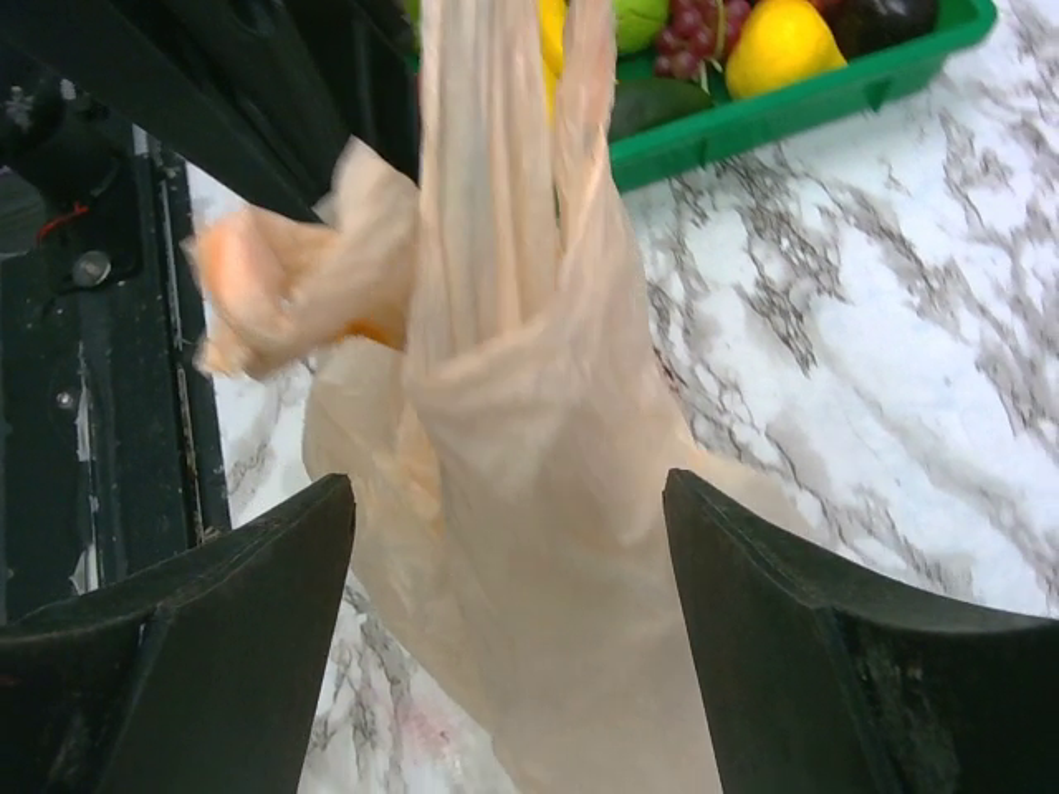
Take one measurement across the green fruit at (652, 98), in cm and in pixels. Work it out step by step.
Physical size ≈ 3.1 cm
Opposite edges: (645, 78), (661, 123)
Size in the image = √((661 − 645)² + (123 − 78)²) = 48 px
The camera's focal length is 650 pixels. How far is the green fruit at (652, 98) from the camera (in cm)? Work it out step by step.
Distance = focal length × physical size / size in the image = 650 × 3.1 / 48 = 42.0 cm
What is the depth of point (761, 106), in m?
0.390
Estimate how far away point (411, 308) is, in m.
0.118
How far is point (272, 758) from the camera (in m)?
0.102
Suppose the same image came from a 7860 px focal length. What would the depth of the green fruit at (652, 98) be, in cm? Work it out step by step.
Distance = focal length × physical size / size in the image = 7860 × 3.1 / 48 = 507.6 cm
